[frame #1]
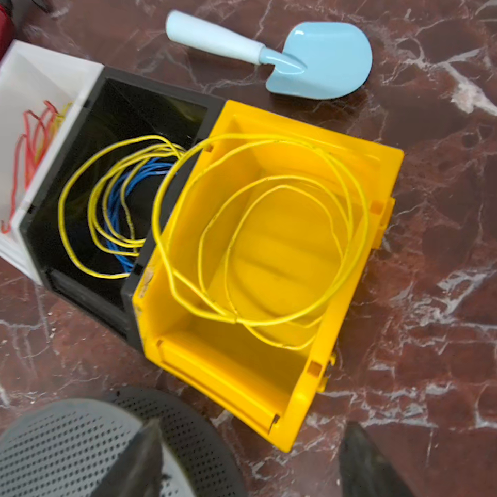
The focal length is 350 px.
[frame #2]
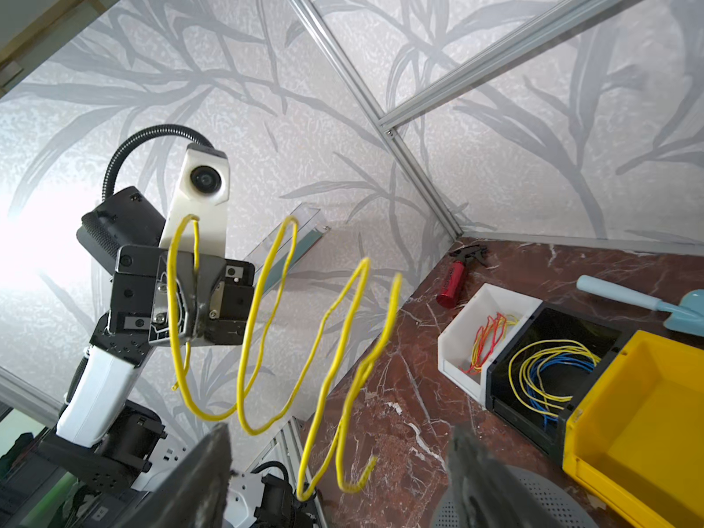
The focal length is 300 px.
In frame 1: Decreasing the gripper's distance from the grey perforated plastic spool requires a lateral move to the left.
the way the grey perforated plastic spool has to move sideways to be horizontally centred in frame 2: left.
